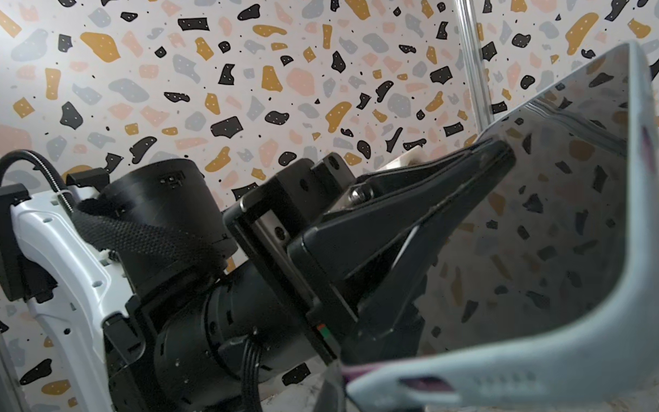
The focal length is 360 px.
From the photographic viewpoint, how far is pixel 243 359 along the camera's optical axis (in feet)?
0.562

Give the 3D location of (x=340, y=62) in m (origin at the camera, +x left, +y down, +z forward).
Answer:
(-0.027, -0.299, 0.787)

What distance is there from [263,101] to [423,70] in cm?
37.9

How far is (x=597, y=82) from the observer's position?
0.371 ft

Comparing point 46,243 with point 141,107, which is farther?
point 141,107

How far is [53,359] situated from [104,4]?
585 mm

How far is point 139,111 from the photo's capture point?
70.3 cm

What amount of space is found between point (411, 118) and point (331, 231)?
2.464 ft

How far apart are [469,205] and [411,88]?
76.0cm

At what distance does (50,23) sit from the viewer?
0.657 metres

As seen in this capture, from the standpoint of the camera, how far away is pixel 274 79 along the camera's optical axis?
75.9 cm

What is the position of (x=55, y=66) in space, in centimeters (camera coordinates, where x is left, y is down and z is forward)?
(46.3, -22.6, 66.4)

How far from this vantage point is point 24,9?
0.646m

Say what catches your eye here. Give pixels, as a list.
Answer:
- phone case [588, 362]

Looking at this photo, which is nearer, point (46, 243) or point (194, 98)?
point (46, 243)

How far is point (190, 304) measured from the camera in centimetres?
20.5

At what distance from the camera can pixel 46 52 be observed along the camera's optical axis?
2.160 feet

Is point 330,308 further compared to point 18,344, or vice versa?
point 18,344
